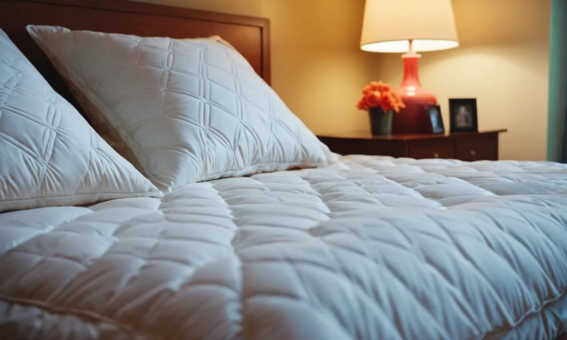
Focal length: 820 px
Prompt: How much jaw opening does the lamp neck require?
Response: approx. 0.05 m

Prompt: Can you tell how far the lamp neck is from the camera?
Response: approx. 3.01 m

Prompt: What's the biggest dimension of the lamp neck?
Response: approx. 0.13 m

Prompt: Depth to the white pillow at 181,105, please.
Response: approx. 2.11 m

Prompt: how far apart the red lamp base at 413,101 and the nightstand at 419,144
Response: approx. 0.28 m

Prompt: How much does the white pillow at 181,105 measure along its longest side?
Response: approx. 0.86 m

